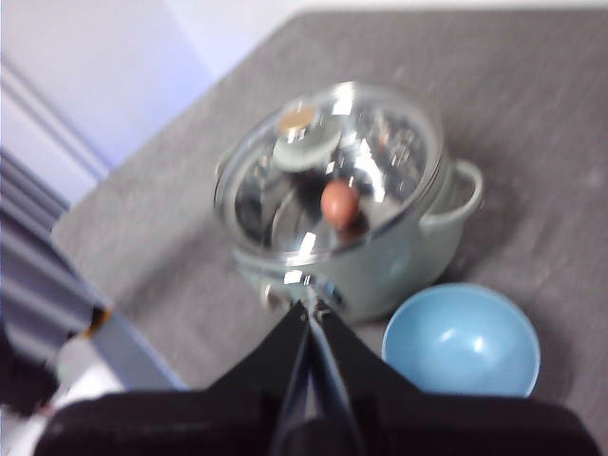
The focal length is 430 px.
Looking at this photo, what's the depth of pixel 19,266, in cm? Reply in plain English.
The camera is 145.6 centimetres from pixel 19,266.

how far behind pixel 293,207, depth-wise, is pixel 69,144, in cm? Reply in plain English.
Around 80.9 centimetres deeper.

Please tell me the depth of pixel 181,388 as seen from the camera. I need it in cm. Reply in plain English.
Its depth is about 49.1 centimetres.

Work out whether pixel 339,324 or pixel 209,116 is the more distant one. Reply in plain English.
The more distant is pixel 209,116.

Tell me how far into the scene pixel 196,210 sits, measured from the camera. I need it in cm. Reply in plain English.
I'd say 68.9 centimetres.

